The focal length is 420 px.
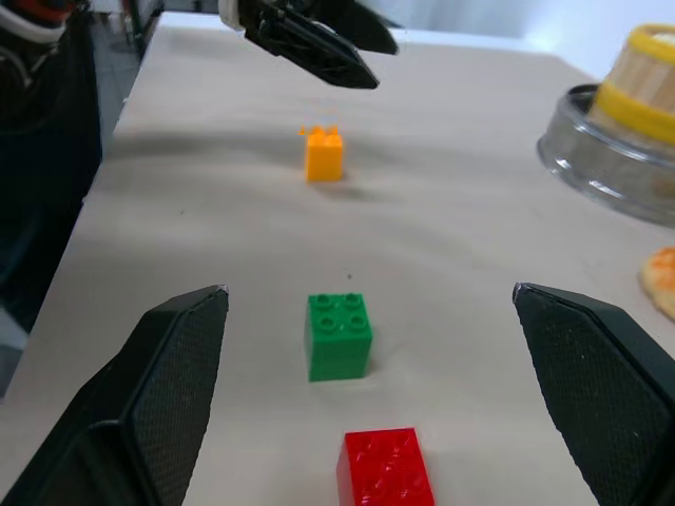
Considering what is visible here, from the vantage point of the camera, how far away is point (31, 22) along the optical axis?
10.83 inches

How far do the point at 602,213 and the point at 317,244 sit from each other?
0.900 ft

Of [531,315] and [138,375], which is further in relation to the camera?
[531,315]

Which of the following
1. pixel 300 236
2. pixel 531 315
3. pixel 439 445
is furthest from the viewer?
pixel 300 236

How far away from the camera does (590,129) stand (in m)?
0.40

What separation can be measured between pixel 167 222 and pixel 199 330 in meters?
0.24

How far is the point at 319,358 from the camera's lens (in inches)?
8.23

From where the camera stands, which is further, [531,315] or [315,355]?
[315,355]

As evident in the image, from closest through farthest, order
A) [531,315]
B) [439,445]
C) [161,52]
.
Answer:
[531,315], [439,445], [161,52]

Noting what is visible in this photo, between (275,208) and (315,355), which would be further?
(275,208)

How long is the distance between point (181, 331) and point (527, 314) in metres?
0.07

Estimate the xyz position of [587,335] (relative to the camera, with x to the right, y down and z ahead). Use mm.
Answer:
(46, 15, 74)

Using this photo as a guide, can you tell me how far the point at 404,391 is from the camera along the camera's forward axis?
220mm

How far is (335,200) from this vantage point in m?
0.34

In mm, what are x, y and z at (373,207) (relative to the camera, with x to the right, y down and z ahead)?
(34, -38, 341)

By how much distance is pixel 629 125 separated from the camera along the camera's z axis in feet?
1.28

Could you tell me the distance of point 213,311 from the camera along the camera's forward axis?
8.9 cm

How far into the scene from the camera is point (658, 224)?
37.9cm

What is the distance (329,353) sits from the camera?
0.21m

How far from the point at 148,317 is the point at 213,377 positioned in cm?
2.2

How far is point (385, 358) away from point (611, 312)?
6.62 inches

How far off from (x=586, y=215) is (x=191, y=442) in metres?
0.40

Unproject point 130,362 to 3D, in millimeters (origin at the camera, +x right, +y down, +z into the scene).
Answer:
(-31, 17, 64)
